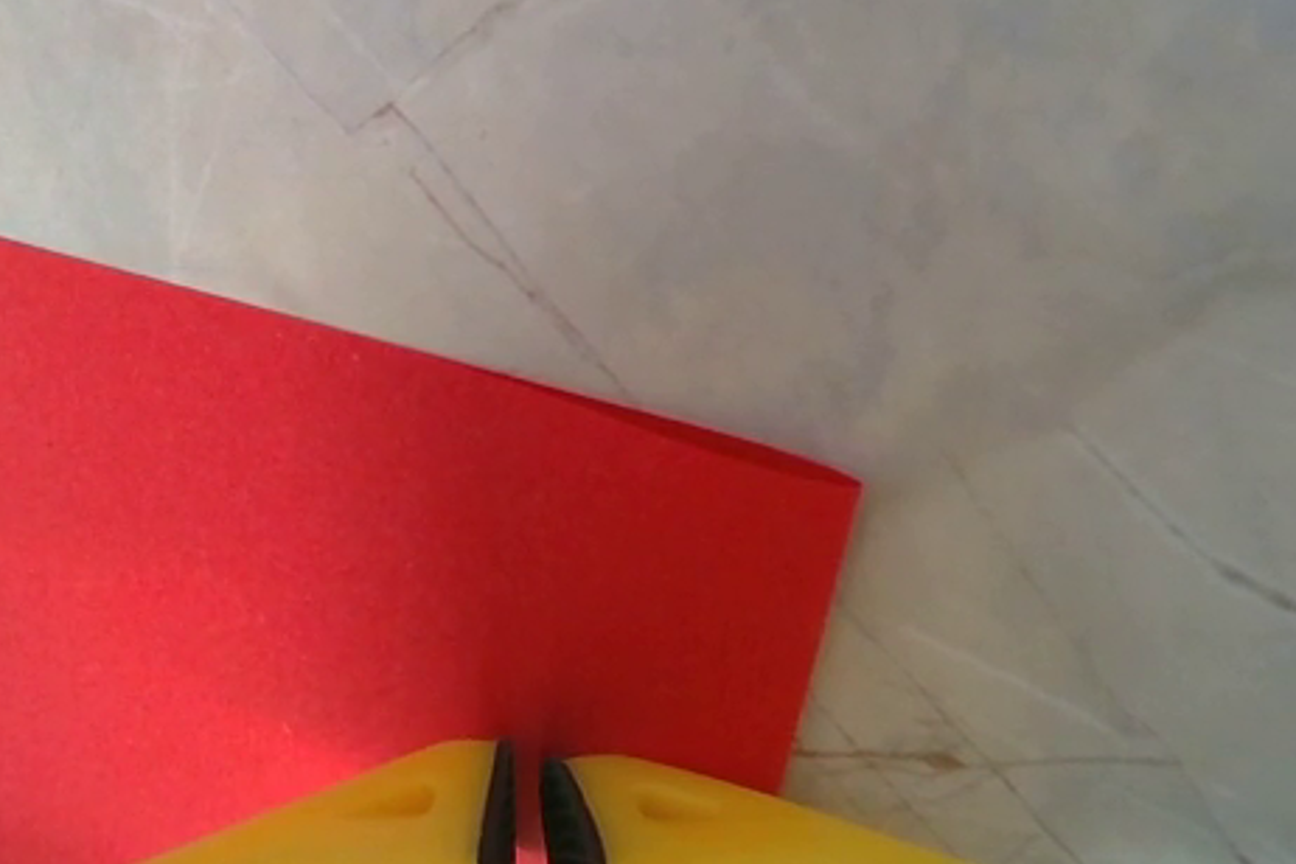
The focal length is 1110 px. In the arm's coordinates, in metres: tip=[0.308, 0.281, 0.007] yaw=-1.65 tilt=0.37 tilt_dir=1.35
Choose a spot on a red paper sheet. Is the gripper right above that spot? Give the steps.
Red paper sheet: at (206, 556)
Spot straight below the gripper: (543, 795)
Gap right in the picture ≈ -0.030 m
Gap up in the picture ≈ 0.018 m
Picture right, in the arm's axes = (cos(yaw), sin(yaw)) = (cos(-1.65), sin(-1.65)) = (-0.079, -0.997)
Picture up, in the arm's axes = (-sin(yaw), cos(yaw)) = (0.997, -0.079)
Move = gap right × picture right + gap up × picture up = -0.030 × (-0.079, -0.997) + 0.018 × (0.997, -0.079) = (0.020, 0.028) m
New position = tip + move = (0.308, 0.281) + (0.020, 0.028) = (0.328, 0.309) m
Length of the move = √(0.020² + 0.028²) = 0.034 m
Lined up (within 0.02 m)? 0.034 ≥ 0.02, so no
